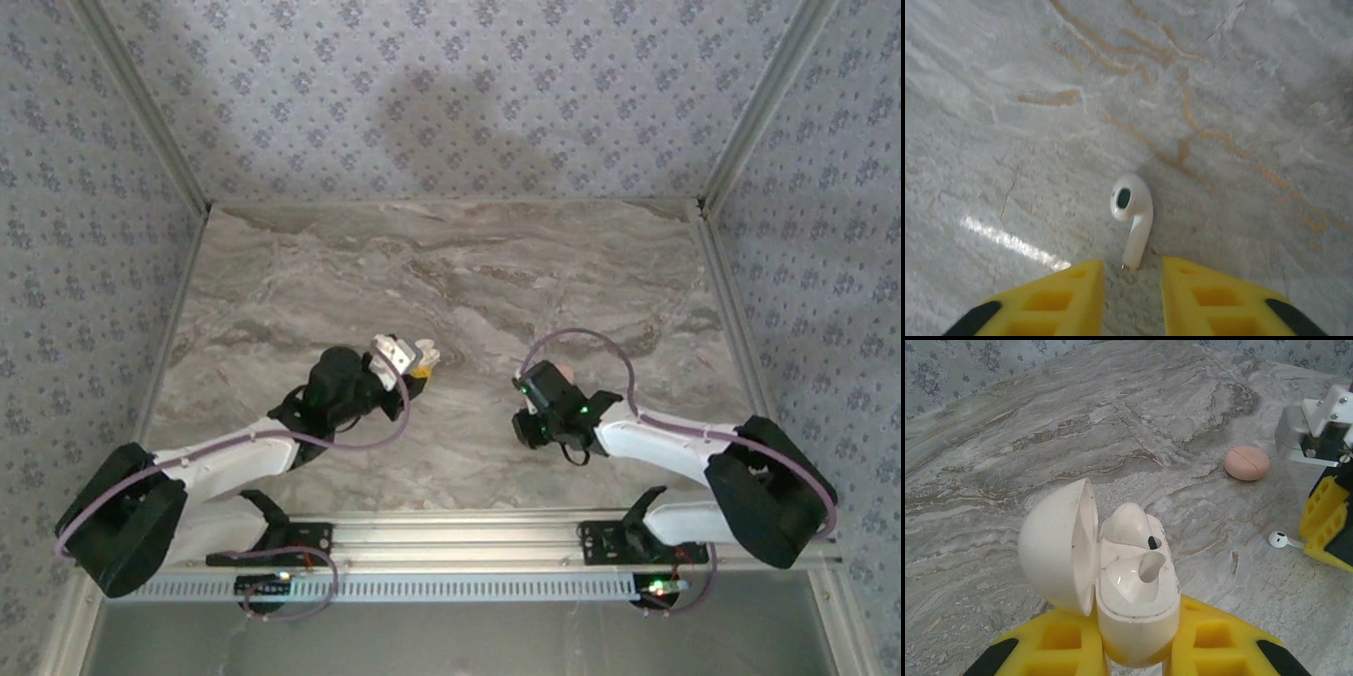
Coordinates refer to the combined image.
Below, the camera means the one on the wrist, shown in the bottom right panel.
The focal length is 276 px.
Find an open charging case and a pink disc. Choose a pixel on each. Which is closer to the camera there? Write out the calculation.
Open charging case: pixel (1136, 600), depth ≈ 6.1 cm
Pink disc: pixel (1247, 464), depth ≈ 30.4 cm
Compare the depths: 6.1 < 30.4
Answer: open charging case
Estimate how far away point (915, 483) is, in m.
0.327
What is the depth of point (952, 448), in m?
0.371
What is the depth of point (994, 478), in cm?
32.8
